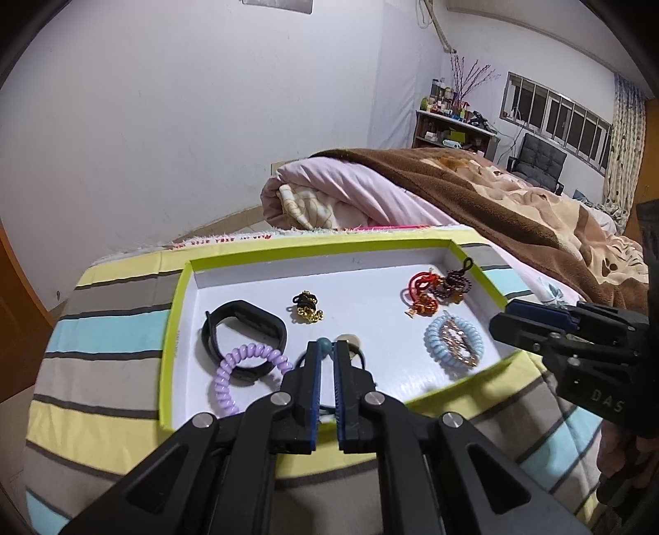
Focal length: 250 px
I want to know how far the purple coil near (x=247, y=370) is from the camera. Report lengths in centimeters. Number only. 15.0
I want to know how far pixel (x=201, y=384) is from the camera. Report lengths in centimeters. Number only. 15.1
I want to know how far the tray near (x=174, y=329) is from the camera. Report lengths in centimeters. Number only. 15.3
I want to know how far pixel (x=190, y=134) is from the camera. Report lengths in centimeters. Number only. 80.7
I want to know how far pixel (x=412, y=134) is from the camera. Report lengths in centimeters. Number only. 192.7
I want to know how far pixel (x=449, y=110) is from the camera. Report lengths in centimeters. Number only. 174.8
